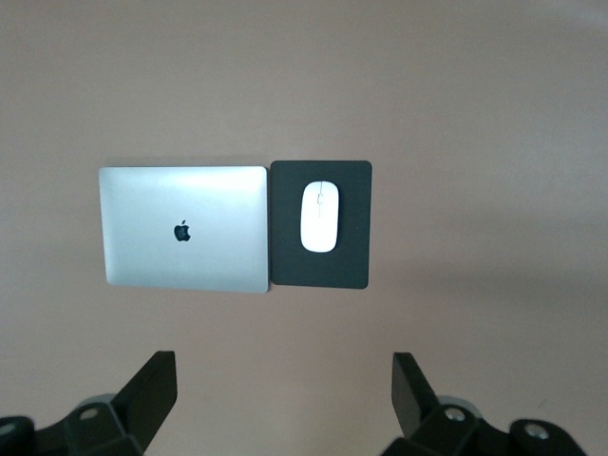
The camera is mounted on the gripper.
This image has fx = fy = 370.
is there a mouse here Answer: yep
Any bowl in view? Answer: nope
